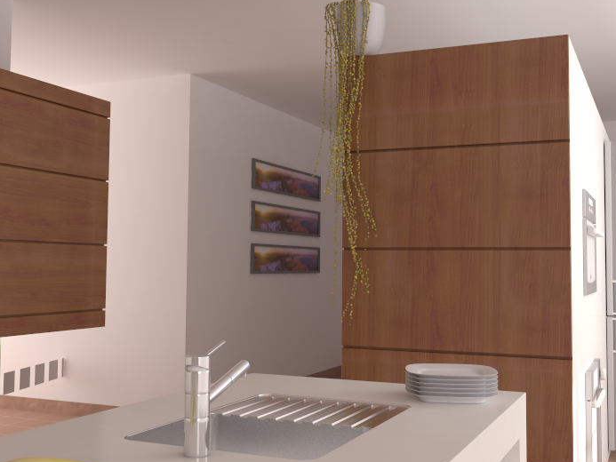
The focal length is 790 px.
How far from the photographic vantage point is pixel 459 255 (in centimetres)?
305

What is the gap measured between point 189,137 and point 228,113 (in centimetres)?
60

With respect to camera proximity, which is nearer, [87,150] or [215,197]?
[87,150]

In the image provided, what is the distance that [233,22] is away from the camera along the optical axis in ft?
14.6

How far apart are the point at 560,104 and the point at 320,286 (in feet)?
16.4

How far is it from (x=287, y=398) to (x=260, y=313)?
4612mm

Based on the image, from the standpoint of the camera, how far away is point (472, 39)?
4.72m

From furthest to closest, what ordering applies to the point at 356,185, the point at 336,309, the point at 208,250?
the point at 336,309 > the point at 208,250 > the point at 356,185

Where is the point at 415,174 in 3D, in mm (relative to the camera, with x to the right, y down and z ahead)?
(429, -225, 3139)

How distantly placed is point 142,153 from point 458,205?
328 centimetres

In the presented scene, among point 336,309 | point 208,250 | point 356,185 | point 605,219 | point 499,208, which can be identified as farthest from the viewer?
point 336,309

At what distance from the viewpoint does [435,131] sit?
3.12 metres

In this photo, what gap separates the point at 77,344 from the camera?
19.5ft

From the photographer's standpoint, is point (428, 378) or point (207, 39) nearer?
point (428, 378)

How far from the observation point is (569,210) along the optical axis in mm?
2894

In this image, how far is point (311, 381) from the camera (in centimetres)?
226

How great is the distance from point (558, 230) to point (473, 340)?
1.72ft

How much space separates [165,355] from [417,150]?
3.11m

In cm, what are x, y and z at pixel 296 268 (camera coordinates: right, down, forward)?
(-11, 35, 723)

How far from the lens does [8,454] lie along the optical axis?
4.49ft

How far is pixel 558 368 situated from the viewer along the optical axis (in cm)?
289

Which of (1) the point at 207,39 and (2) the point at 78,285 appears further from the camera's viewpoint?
(1) the point at 207,39

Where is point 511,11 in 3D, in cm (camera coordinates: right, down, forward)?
(109, -118, 420)
